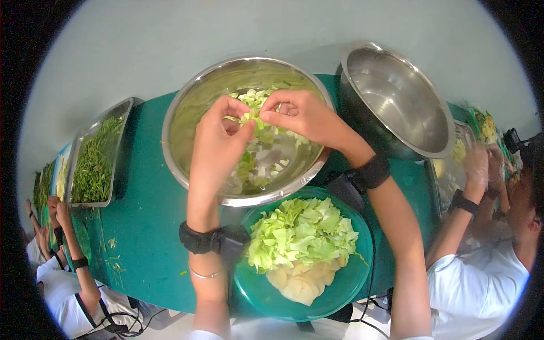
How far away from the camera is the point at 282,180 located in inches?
12.85

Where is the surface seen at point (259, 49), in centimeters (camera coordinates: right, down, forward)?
(-6.0, -35.1, 36.4)

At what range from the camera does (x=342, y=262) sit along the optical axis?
0.984 ft

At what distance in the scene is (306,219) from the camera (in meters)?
0.27

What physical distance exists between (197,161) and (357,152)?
0.19m

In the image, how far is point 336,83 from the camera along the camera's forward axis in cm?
29.3

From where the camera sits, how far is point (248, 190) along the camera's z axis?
0.32 meters

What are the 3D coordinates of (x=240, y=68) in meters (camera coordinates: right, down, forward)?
(-0.085, -0.230, 0.296)

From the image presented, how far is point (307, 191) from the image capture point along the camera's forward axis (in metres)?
0.28

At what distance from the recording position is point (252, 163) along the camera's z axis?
0.33m

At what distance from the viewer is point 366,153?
208 millimetres

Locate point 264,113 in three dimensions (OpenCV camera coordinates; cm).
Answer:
(-2.4, -9.3, 22.8)

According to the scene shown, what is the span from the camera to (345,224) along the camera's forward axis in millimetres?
273
